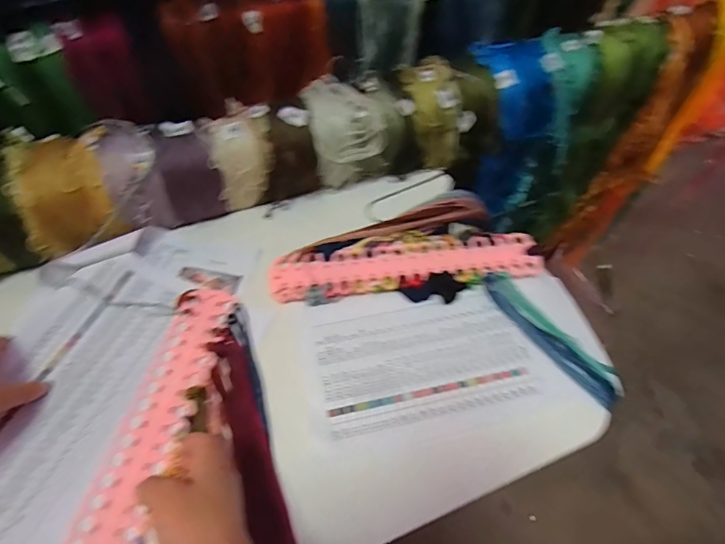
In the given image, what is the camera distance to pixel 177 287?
45.9cm

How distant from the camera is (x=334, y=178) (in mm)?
521

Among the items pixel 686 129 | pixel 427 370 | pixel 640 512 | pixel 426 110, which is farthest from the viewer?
pixel 640 512

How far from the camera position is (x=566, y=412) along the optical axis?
0.380 m

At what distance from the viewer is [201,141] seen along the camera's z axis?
46.5 centimetres

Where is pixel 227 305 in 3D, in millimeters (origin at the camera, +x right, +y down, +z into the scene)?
(-140, 35, 442)

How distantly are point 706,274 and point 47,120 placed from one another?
74.99 inches

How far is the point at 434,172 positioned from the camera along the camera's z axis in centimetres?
56.2

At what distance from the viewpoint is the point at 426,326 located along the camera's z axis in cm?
43.2

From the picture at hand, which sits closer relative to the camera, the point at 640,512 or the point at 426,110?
the point at 426,110

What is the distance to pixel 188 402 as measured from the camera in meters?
0.383

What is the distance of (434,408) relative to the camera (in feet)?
1.255

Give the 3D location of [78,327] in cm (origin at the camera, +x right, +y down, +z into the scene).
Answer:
(-28.2, 5.6, 42.4)

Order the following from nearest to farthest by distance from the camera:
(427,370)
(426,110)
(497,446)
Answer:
(497,446), (427,370), (426,110)

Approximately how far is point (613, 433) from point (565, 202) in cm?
86.8

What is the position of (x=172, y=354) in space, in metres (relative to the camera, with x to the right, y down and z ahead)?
(-0.184, 0.080, 0.411)

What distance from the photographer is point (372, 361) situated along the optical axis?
0.410m

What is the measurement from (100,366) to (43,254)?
0.142 m

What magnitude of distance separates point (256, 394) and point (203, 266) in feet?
0.552

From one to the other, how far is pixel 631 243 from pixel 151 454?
5.543ft

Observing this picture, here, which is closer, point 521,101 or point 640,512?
point 521,101

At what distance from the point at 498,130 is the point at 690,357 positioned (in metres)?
1.361

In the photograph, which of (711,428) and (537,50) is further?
(711,428)
